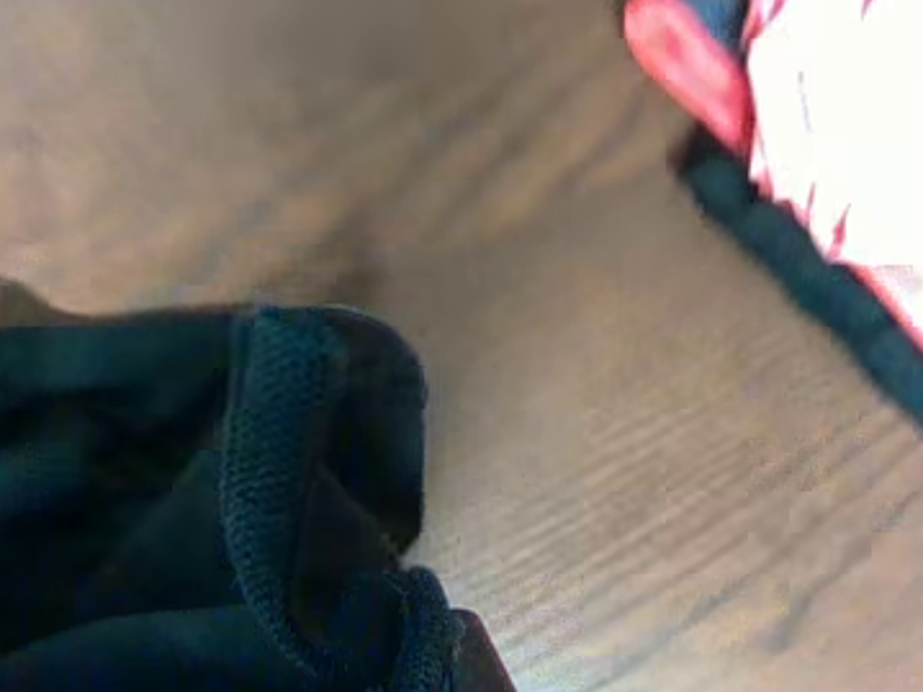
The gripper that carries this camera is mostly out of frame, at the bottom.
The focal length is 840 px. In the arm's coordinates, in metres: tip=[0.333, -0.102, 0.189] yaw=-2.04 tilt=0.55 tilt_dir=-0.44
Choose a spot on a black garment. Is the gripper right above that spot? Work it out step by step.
Black garment: pixel (11, 605)
Spot straight below the gripper: (409, 680)
Error right in the picture ≈ -0.140 m
Error up in the picture ≈ -0.022 m (measured parallel to the ground, though from here the point appears above the landing spot)
Picture right, in the arm's axes = (cos(yaw), sin(yaw)) = (cos(-2.04), sin(-2.04)) = (-0.452, -0.892)
Picture up, in the arm's axes = (-sin(yaw), cos(yaw)) = (0.892, -0.452)
Move = error right × picture right + error up × picture up = -0.140 × (-0.452, -0.892) + (-0.022) × (0.892, -0.452) = (0.044, 0.135) m
Goal = tip + move = (0.333, -0.102) + (0.044, 0.135) = (0.377, 0.033) m
Distance to move = √(0.044² + 0.135²) = 0.142 m
Lined up (within 0.02 m)? 0.142 ≥ 0.02, so no
